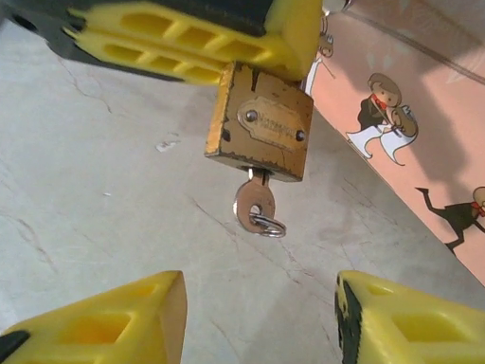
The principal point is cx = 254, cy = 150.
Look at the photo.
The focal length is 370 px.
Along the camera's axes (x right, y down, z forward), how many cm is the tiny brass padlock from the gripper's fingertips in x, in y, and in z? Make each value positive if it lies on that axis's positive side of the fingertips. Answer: (0.0, -4.3, 0.0)
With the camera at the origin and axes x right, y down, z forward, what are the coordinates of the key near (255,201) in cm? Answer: (0.0, 1.4, 10.0)
